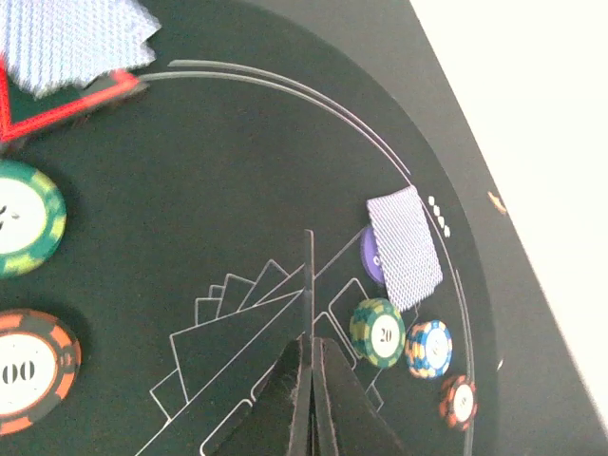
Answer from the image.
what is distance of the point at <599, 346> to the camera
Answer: ~453 millimeters.
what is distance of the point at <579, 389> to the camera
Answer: ~471 millimeters.
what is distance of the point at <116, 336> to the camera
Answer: ~164 millimeters.
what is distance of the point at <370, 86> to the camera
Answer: ~297 millimeters.
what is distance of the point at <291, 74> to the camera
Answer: ~248 millimeters.
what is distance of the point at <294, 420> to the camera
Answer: ~60 millimeters.
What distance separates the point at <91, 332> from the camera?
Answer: ~158 millimeters.
